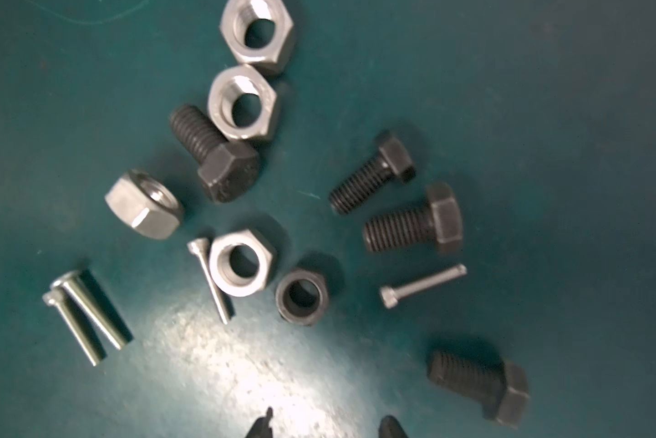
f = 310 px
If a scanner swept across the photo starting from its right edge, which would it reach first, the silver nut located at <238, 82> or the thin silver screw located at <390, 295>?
the thin silver screw
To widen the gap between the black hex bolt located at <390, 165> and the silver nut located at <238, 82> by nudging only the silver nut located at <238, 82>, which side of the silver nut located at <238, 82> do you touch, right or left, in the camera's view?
right
